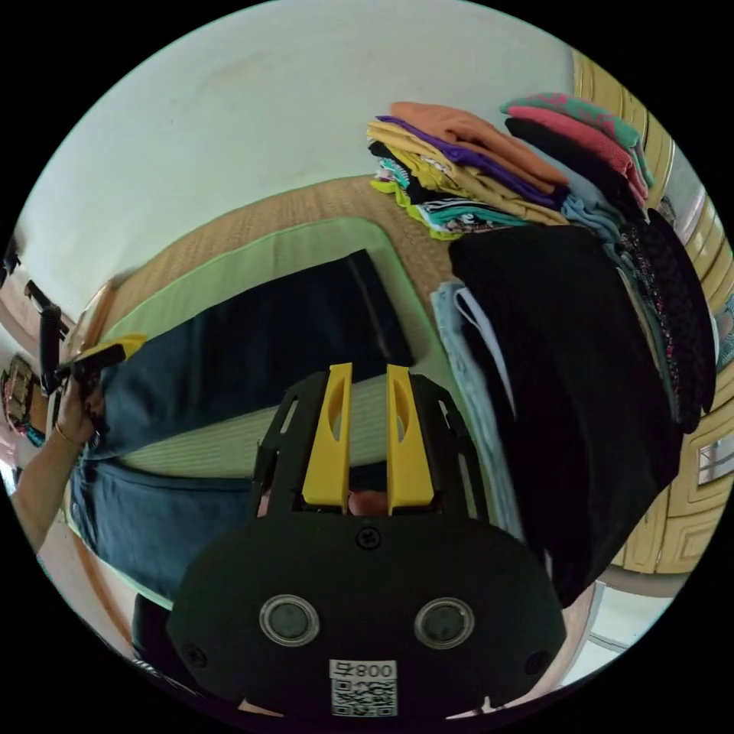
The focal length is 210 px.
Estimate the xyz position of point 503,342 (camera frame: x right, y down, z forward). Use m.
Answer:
(0.112, -0.026, 0.159)

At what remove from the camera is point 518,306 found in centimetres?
14.0

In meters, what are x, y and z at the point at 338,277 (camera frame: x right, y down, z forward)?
(-0.056, -0.167, 0.351)

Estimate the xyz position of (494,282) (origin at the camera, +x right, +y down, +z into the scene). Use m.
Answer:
(0.103, -0.074, 0.151)

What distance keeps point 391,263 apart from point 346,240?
0.400 ft

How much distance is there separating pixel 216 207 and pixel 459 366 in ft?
2.941

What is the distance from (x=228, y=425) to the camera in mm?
269

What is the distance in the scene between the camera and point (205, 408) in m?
0.278

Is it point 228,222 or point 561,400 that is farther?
point 228,222

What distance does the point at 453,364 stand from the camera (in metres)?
0.273

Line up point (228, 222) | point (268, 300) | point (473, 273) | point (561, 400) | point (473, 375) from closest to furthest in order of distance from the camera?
point (561, 400), point (473, 273), point (473, 375), point (268, 300), point (228, 222)

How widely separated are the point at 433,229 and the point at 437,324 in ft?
0.800

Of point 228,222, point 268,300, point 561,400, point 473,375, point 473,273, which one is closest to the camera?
point 561,400

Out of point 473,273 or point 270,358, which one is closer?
point 473,273

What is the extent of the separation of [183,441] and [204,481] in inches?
3.27

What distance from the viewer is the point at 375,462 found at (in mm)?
238

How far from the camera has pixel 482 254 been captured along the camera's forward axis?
0.505 ft

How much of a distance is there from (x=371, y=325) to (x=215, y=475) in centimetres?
32.2

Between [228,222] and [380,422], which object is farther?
[228,222]

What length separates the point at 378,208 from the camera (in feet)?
1.479

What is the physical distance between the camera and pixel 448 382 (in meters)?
0.272

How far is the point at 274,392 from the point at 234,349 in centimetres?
11.6

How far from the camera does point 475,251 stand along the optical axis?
157mm
